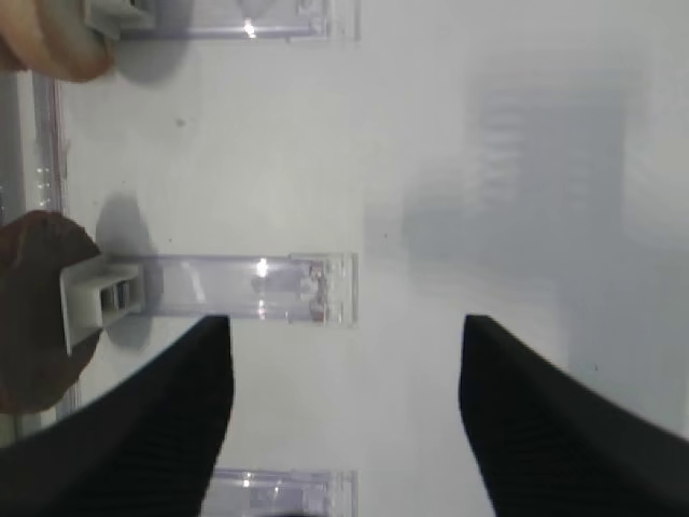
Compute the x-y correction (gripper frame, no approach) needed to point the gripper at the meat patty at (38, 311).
left by 14.1 cm, down by 5.1 cm
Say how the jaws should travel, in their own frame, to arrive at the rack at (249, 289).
left by 5.4 cm, down by 6.5 cm, forward by 16.1 cm
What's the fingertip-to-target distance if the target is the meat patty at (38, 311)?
18.6 cm
